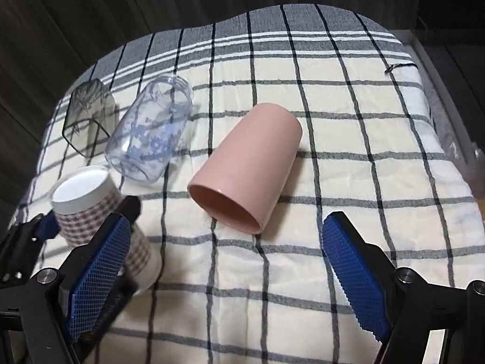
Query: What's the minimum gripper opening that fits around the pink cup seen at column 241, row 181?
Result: around 6.4 cm
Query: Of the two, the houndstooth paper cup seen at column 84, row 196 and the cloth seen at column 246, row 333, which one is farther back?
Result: the cloth
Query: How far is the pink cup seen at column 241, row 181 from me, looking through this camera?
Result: around 21.9 cm
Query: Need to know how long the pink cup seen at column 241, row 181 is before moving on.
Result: around 12.3 cm
